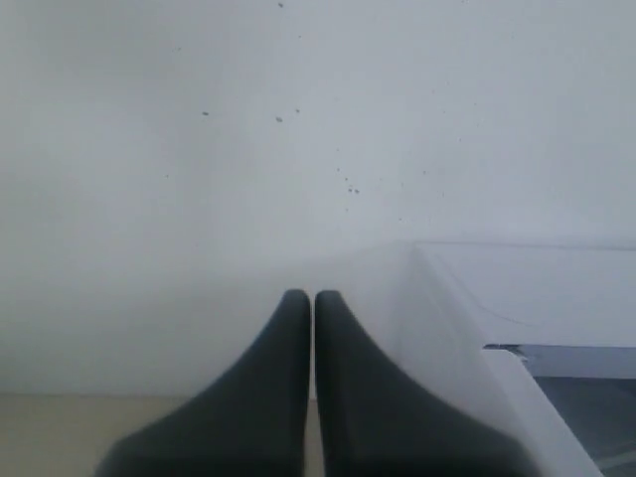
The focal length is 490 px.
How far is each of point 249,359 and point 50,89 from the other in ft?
1.864

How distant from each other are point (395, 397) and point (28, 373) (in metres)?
0.768

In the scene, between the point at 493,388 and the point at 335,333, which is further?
the point at 493,388

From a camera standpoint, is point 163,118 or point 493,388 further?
point 163,118

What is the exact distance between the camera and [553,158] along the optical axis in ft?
1.881

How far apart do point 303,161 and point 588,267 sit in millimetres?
336

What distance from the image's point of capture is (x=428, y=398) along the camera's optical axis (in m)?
0.069

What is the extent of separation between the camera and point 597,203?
593mm

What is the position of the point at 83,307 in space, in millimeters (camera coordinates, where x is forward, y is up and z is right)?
(649, -120, -305)

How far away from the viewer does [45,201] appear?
59.3cm

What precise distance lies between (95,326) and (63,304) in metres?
0.050

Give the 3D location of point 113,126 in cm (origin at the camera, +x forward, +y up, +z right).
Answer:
(56.1, 10.2, -23.0)

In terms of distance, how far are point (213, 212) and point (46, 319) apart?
0.278 meters

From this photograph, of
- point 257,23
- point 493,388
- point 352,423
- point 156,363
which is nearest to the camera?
point 352,423

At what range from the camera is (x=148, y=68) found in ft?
1.767

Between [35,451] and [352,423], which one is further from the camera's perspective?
[35,451]

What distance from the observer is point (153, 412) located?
2.288ft

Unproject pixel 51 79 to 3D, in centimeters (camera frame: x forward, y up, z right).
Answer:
(54.4, 15.0, -29.1)

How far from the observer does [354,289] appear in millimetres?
636

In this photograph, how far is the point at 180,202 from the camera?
59.3 centimetres

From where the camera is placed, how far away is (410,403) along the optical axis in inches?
2.61

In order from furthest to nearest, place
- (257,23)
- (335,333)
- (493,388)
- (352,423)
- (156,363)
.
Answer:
(156,363) > (257,23) > (493,388) > (335,333) > (352,423)

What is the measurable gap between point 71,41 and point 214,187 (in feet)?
0.706
